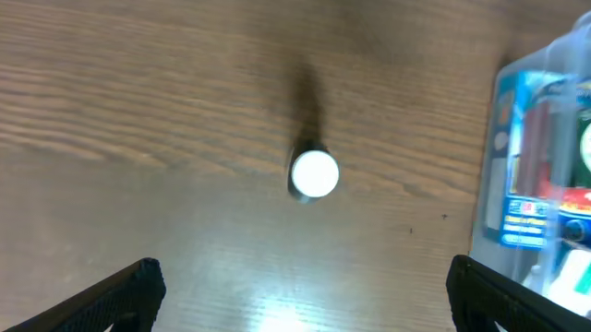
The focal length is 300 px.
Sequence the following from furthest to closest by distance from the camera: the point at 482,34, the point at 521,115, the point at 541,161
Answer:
1. the point at 482,34
2. the point at 521,115
3. the point at 541,161

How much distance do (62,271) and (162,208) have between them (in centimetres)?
11.7

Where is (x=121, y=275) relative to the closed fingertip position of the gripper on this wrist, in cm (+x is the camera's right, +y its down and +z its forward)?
(-4.5, -0.5, -1.7)

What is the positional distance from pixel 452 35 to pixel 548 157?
0.15 metres

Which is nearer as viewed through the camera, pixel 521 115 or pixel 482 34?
pixel 521 115

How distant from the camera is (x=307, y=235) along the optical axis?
1.006 ft

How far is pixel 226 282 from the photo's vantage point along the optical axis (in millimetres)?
303

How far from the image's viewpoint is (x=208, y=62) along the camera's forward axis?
0.980 feet

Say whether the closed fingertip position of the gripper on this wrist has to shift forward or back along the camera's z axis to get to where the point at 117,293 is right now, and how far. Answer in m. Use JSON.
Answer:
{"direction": "back", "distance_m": 0.022}

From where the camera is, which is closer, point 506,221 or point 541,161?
point 541,161

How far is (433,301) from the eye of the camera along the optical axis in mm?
315

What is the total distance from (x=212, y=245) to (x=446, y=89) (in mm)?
289

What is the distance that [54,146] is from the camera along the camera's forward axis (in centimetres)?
29.2

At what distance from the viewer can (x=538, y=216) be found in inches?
11.19

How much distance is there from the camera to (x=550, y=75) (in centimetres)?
25.4

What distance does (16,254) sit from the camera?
29.1cm

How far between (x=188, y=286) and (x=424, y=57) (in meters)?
0.34

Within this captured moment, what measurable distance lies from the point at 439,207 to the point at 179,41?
0.32m

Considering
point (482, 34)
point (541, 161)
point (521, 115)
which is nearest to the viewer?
point (541, 161)

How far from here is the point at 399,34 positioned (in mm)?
309

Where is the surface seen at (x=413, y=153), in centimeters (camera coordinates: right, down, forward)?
(12.1, -1.3, 31.1)

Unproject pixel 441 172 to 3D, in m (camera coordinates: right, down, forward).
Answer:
(0.152, 0.007, 0.313)

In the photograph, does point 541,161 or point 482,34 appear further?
point 482,34

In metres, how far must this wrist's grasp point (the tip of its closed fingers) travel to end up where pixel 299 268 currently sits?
0.22

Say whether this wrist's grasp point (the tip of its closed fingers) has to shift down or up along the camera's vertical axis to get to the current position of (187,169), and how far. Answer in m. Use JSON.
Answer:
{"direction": "up", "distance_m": 0.031}

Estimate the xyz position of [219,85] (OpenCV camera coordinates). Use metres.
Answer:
(-0.078, -0.081, 0.300)

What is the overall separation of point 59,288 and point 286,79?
0.31 m
